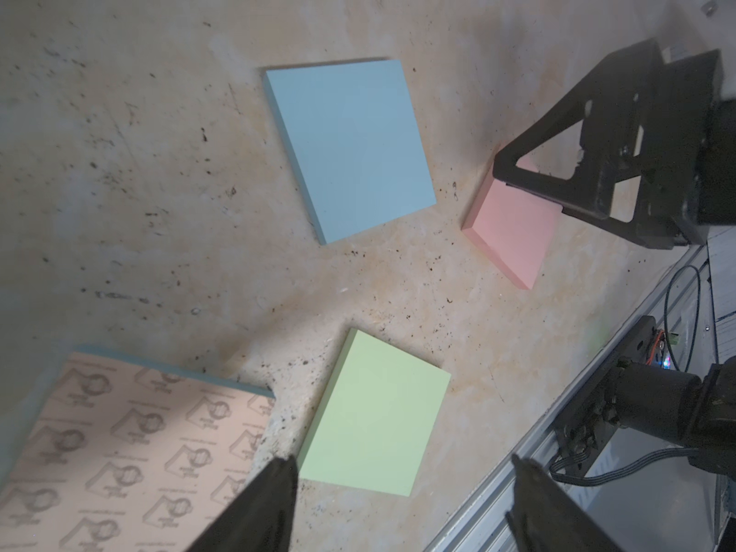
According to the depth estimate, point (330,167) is 0.157 metres from the camera.
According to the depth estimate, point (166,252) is 0.137 metres from the camera.
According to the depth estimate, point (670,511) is 0.400 metres from the camera.
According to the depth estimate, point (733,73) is 0.146 metres from the camera.
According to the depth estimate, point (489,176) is 0.219 metres from the camera.
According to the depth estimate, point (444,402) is 0.210 metres from the camera.
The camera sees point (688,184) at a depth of 0.125 metres.
